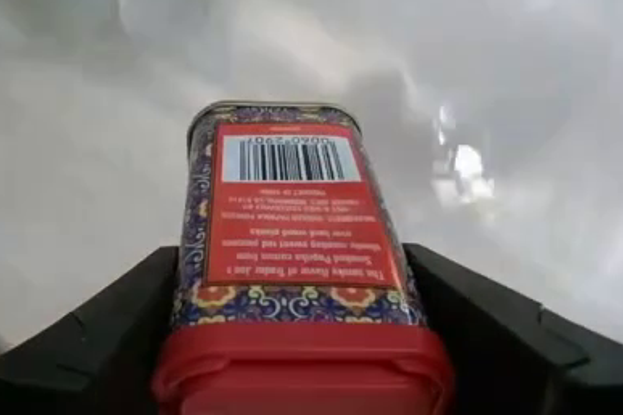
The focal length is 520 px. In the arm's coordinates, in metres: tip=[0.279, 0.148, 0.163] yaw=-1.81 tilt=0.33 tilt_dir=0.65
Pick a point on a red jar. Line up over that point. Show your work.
Red jar: pixel (297, 235)
Spot straight below the gripper: (296, 267)
Gap right in the image ≈ 0.003 m
Gap up in the image ≈ 0.012 m
Image right, in the arm's axes = (cos(yaw), sin(yaw)) = (cos(-1.81), sin(-1.81)) = (-0.237, -0.972)
Image up, in the arm's axes = (-sin(yaw), cos(yaw)) = (0.972, -0.237)
Move = gap right × image right + gap up × image up = 0.003 × (-0.237, -0.972) + 0.012 × (0.972, -0.237) = (0.011, -0.006) m
Goal = tip + move = (0.279, 0.148) + (0.011, -0.006) = (0.290, 0.142) m
Distance to move = √(0.011² + (-0.006)²) = 0.013 m
Lined up before moving (within 0.02 m)? 0.013 < 0.02, so yes
